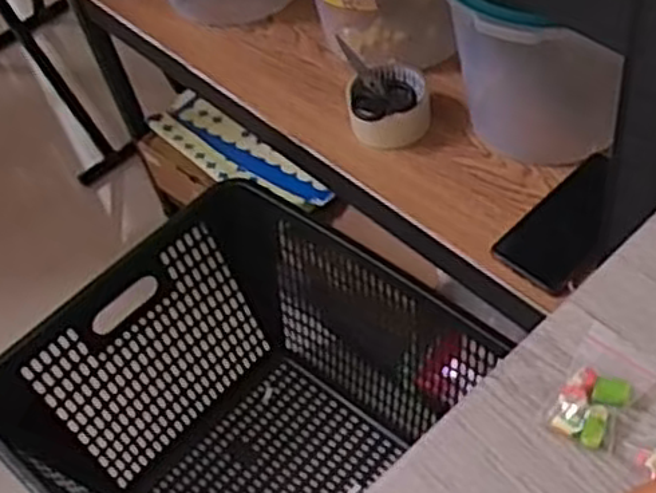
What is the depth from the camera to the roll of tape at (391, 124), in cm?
90.9
